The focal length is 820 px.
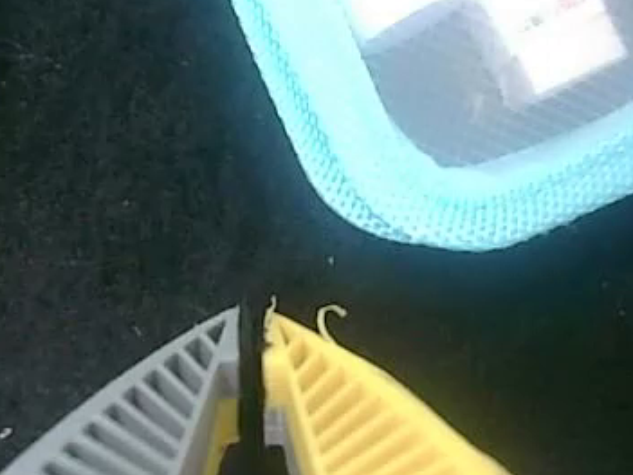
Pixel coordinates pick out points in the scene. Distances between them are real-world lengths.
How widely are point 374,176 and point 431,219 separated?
0.43 inches

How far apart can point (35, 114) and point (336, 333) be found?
0.062 metres

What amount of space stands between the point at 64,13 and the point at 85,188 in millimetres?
30

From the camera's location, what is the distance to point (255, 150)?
0.455 ft

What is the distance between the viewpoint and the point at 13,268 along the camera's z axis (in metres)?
0.137

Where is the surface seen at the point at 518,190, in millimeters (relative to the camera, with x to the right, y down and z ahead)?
(30, -7, 120)

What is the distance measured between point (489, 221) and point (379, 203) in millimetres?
17

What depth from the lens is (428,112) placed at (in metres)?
0.126

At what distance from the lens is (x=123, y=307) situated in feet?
0.450

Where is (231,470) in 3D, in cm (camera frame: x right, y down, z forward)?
(-1.4, 3.8, 13.7)

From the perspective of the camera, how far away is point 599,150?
4.81 inches

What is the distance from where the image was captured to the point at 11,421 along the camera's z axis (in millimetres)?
136

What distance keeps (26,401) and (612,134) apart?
10.2 centimetres

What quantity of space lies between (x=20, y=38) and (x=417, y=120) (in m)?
0.068

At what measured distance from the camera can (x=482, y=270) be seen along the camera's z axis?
0.455 feet

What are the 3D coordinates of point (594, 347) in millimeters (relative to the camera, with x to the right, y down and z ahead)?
(47, 19, 139)

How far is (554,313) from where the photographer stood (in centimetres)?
13.9

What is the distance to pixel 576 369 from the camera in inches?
5.45
